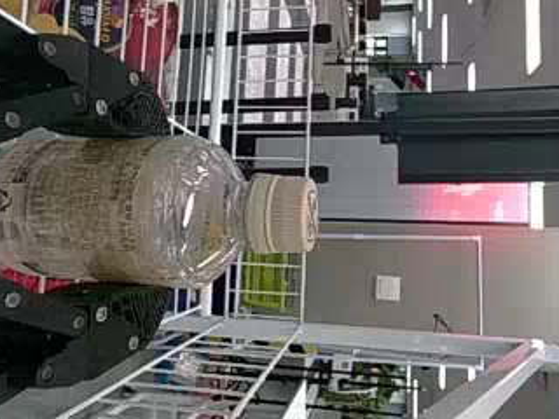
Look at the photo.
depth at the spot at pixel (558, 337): 173 cm
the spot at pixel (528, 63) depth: 360 cm
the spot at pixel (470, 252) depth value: 183 cm
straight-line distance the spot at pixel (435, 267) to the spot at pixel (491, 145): 83 cm
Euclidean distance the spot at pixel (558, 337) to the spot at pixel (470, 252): 57 cm
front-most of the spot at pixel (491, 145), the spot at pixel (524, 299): the spot at pixel (491, 145)
